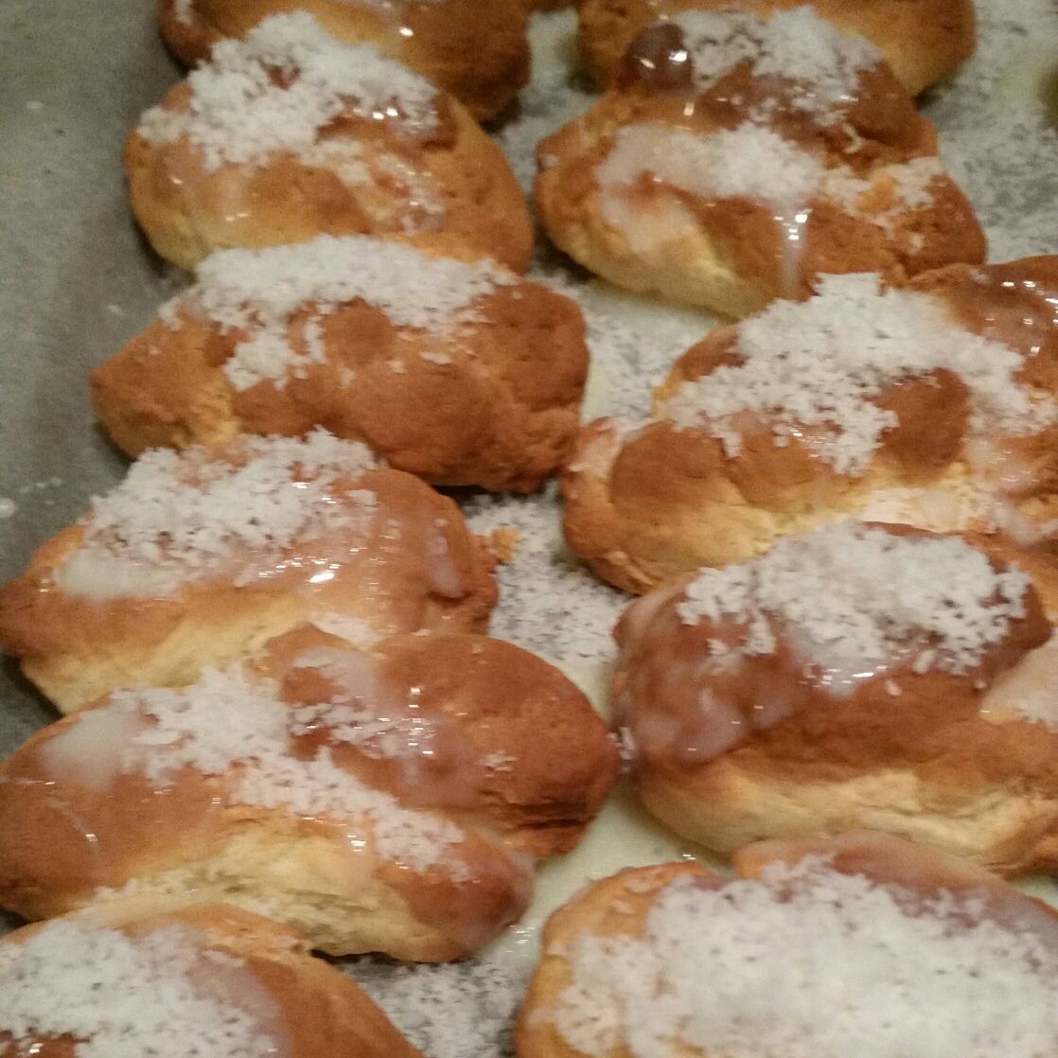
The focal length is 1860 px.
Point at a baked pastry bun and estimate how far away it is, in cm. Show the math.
Location: (359, 361)
Endpoints: (96, 370), (583, 370)
Apparent span = 583 - 96 = 487 px
True span: about 9.5 cm
Distance = focal length * true span / apparent span = 1860 * 9.5 / 487 = 36.3 cm
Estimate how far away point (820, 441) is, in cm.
34.2
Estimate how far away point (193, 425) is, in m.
0.362
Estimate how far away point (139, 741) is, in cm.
31.3
